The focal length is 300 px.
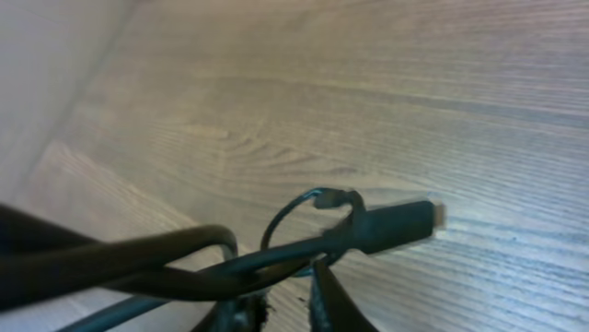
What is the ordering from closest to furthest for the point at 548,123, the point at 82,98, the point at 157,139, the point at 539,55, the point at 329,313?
1. the point at 329,313
2. the point at 548,123
3. the point at 539,55
4. the point at 157,139
5. the point at 82,98

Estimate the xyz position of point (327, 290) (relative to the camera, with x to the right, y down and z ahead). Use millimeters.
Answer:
(9, 31, 73)

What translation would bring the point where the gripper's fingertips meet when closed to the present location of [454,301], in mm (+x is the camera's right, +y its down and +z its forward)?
(124, 69, 131)

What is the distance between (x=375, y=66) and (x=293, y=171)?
151mm

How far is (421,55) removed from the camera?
0.319 m

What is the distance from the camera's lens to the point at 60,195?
0.538m

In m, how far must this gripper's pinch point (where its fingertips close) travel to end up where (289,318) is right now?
0.210

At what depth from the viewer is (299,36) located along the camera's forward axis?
41.4cm

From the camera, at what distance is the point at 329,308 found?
0.065 metres

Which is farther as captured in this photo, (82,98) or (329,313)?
(82,98)

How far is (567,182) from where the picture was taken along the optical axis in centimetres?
22.3

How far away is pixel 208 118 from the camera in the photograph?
0.434 meters

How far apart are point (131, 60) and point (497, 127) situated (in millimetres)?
651

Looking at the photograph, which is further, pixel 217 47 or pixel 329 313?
pixel 217 47

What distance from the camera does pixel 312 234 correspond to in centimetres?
29.6

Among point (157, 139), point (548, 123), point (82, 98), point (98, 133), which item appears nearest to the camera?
point (548, 123)

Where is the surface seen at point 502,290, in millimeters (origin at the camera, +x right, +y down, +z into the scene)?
(153, 91, 216)

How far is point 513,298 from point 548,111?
0.154 metres

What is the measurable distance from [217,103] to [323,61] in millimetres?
166

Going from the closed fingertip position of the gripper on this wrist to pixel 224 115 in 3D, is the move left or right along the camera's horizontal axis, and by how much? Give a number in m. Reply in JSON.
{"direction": "left", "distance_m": 0.096}

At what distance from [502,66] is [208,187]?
0.343m

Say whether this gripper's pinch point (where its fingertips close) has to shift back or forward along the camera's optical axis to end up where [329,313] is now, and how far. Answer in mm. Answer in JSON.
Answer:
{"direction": "back", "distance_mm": 31}

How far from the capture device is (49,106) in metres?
0.631

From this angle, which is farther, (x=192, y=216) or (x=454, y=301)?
(x=192, y=216)

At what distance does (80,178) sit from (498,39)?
0.643m

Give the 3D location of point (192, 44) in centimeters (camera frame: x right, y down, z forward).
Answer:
(-17.7, -21.4, 53.2)

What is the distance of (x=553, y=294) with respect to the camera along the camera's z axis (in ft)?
0.667
